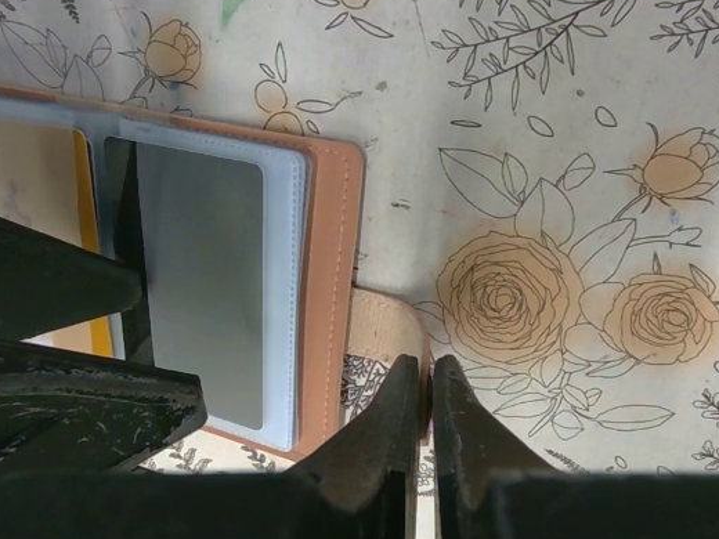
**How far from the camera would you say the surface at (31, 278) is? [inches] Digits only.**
6.8

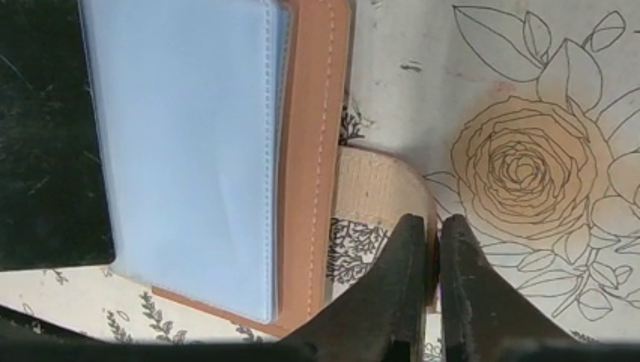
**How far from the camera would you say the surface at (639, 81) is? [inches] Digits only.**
5.4

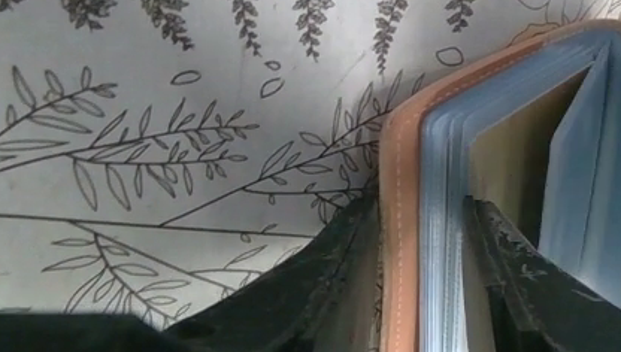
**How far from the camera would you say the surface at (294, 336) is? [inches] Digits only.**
2.9

